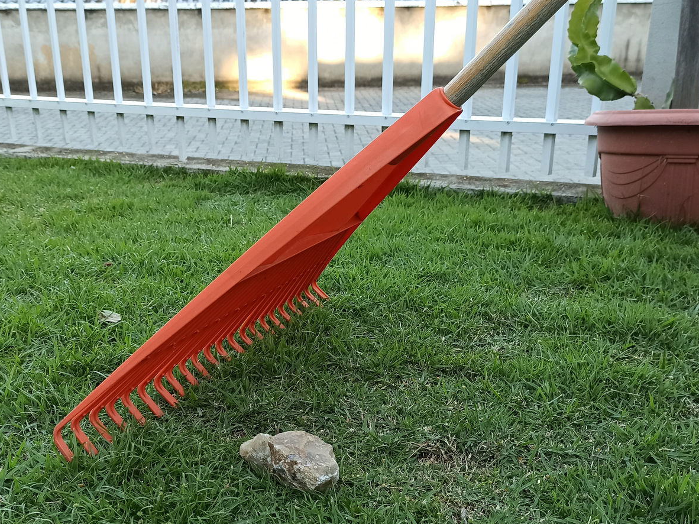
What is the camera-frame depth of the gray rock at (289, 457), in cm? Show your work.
Edge pixels: (258, 434), (336, 482)
Physical size across the view ≈ 20.2 cm
Apparent size = √((336 - 258)² + (482 - 434)²) = 92 px
Focal length ≈ 650 px
Distance from the camera = focal length × physical size / apparent size = 650 × 20.2 / 92 = 142.7 cm
